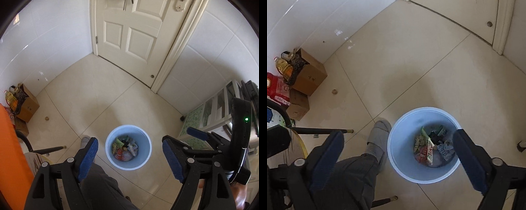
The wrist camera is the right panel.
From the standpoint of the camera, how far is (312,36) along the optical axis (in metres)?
0.94

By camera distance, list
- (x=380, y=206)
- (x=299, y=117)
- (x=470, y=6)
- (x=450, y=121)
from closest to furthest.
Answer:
(x=450, y=121) → (x=470, y=6) → (x=380, y=206) → (x=299, y=117)

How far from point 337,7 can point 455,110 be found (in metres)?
1.06

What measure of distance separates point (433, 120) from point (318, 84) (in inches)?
37.39

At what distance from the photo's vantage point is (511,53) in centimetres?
56.8

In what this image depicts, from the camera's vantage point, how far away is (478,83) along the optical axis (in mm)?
672

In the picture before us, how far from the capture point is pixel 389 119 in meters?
0.79

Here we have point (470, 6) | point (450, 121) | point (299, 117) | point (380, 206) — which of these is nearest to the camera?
point (450, 121)

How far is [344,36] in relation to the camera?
1121 millimetres

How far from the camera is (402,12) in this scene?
1030 mm

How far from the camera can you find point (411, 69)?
839 mm

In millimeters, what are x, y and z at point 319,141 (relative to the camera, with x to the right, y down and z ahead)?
(-531, 268, 935)

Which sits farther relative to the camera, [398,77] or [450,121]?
[398,77]

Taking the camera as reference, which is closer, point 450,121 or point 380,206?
point 450,121

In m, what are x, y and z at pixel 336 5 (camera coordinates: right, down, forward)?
(-0.451, -0.722, 0.873)

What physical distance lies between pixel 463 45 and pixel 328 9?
965mm

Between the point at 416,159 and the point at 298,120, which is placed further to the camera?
the point at 298,120

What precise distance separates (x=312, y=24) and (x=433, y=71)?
925 millimetres

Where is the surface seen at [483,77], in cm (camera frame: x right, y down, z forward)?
(44.4, -13.3, 67.0)

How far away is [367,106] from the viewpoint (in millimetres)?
869

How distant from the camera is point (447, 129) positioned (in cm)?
60.5

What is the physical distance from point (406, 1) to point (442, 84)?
2.790ft

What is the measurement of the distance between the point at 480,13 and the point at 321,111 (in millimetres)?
1178
